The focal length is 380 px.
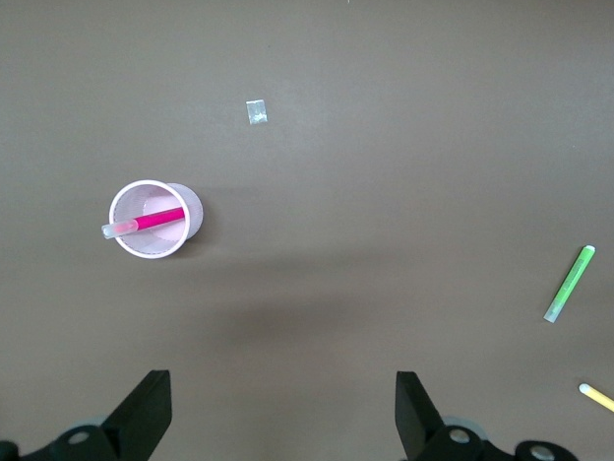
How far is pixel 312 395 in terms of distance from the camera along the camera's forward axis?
586 millimetres

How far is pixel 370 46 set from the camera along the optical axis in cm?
51.6

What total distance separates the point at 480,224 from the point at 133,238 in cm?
48.1

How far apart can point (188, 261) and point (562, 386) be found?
628 millimetres

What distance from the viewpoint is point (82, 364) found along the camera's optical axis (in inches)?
21.76

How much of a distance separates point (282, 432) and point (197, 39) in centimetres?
58.4

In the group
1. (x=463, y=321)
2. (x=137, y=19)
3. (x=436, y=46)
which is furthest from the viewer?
(x=463, y=321)

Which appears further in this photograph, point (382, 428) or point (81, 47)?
point (382, 428)

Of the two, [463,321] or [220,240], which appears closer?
[220,240]

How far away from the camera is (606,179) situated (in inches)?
22.32

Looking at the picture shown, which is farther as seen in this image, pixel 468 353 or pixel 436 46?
pixel 468 353

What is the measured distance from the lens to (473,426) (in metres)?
0.612

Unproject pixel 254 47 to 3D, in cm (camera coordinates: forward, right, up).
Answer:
(50.6, -7.0, 24.1)

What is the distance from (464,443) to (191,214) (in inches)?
16.93

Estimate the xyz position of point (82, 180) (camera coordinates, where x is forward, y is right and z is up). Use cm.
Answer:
(51.5, -30.5, 6.7)

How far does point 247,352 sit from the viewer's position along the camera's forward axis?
568 millimetres

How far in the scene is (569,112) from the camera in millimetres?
548

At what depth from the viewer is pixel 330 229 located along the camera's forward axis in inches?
21.64

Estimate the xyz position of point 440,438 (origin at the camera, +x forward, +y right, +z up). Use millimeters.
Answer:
(104, 37, -58)

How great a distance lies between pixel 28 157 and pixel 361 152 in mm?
449

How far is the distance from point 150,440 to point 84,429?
0.033m

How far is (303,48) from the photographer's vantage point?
1.674 feet

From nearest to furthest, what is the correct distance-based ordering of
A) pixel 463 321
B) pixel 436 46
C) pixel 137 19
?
pixel 137 19 → pixel 436 46 → pixel 463 321
